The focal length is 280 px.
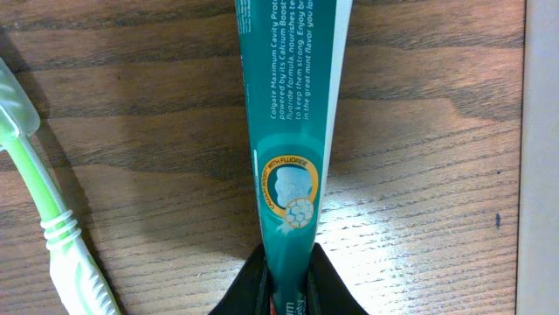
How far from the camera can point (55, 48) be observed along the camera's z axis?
0.08 meters

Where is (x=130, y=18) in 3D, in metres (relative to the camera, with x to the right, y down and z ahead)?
(-0.042, -0.038, 0.077)

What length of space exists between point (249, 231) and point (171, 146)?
0.04 m

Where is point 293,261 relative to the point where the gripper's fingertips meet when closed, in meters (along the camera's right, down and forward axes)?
(0.004, -0.006, -0.019)

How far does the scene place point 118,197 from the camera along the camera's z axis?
9.2 cm

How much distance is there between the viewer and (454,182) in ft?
0.31

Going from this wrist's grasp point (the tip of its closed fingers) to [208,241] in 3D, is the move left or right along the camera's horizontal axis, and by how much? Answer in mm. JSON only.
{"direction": "left", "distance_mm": 25}

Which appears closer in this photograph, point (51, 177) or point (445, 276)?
point (51, 177)

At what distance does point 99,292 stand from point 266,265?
6.1 centimetres

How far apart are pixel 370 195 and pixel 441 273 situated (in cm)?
4.4

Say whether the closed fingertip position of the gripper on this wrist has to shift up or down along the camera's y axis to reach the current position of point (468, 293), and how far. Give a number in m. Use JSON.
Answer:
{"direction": "down", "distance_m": 0.018}

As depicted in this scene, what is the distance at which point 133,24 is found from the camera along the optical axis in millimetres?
78

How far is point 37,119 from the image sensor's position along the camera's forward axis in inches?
3.17

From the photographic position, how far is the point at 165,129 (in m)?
0.09

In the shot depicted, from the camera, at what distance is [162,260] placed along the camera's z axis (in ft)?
0.32

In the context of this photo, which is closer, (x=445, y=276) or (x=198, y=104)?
(x=198, y=104)

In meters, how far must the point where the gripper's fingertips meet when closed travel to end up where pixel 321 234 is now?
0.02

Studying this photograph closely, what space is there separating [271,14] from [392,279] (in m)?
0.10

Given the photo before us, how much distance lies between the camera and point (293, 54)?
2.43 inches

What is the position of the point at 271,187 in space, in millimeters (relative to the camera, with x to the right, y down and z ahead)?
(-3, 7, 71)

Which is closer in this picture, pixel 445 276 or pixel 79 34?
pixel 79 34

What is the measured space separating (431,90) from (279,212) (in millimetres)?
59

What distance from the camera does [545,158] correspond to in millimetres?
91

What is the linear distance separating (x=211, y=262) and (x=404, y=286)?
0.07m

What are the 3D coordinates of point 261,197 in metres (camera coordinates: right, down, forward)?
(-0.005, 0.010, 0.074)
